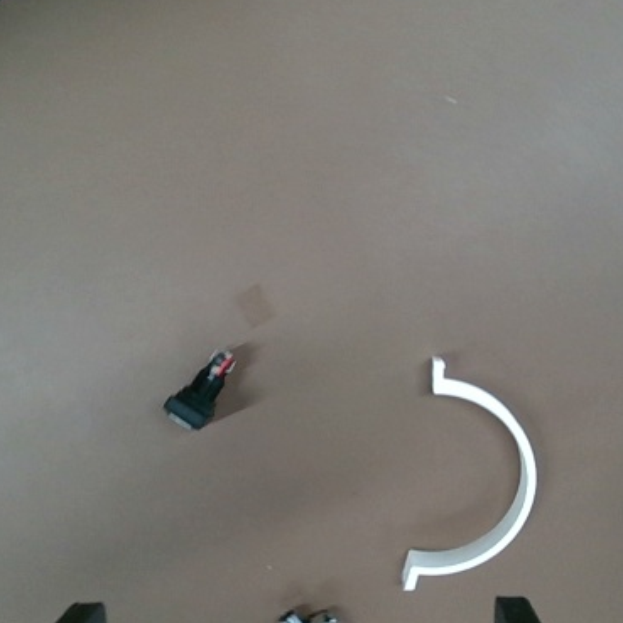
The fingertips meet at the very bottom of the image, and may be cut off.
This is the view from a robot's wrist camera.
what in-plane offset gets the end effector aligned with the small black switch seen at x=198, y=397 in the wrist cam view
10.2 centimeters to the left, 1.0 centimeters up
